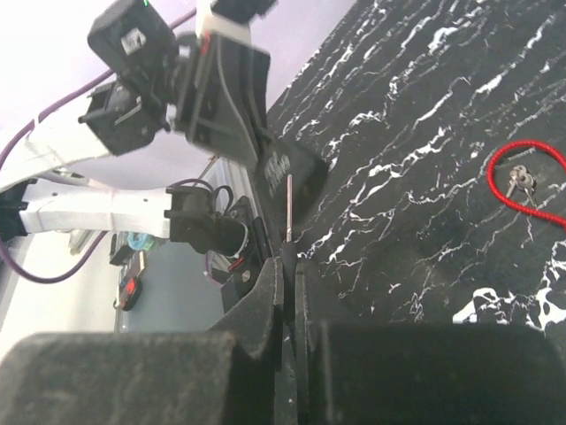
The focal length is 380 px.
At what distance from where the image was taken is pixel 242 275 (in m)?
0.636

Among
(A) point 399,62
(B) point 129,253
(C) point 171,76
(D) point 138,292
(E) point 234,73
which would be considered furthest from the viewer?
(B) point 129,253

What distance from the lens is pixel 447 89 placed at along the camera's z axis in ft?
1.483

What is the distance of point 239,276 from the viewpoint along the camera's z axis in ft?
2.118

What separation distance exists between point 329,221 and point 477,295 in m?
0.229

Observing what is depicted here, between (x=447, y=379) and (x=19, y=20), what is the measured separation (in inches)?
32.91

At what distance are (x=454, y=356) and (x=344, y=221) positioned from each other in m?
0.480

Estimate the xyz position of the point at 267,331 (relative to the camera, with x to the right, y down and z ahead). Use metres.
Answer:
(-0.003, 0.024, 0.077)

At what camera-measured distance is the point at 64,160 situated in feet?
1.509

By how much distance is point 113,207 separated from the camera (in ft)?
1.819

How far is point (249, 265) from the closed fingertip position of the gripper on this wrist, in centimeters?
49.3

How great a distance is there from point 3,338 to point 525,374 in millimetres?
2643

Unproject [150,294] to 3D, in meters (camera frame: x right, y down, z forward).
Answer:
(-0.311, 0.193, 0.912)

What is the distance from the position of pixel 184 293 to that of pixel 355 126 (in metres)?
0.477

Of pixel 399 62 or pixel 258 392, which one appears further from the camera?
pixel 399 62

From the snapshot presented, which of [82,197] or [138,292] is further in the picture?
[138,292]

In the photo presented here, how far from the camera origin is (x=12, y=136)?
45.2 centimetres

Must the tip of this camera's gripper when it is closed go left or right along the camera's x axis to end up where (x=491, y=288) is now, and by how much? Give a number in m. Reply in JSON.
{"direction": "right", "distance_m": 0.182}

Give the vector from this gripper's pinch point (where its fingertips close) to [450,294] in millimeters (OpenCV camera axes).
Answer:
(156, 58, 210)

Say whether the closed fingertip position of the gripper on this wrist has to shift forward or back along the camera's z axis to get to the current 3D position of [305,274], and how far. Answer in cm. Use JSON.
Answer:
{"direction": "back", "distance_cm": 2.9}

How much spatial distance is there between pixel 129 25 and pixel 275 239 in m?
0.359

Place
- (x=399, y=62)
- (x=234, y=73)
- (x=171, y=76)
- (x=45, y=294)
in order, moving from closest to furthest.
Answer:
(x=234, y=73)
(x=171, y=76)
(x=399, y=62)
(x=45, y=294)

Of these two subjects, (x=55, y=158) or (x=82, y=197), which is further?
(x=82, y=197)

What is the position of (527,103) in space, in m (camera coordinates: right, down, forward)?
(0.242, -0.108, 0.368)

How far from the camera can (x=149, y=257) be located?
101.5cm

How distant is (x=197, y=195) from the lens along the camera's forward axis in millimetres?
605

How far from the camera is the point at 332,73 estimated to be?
663 mm
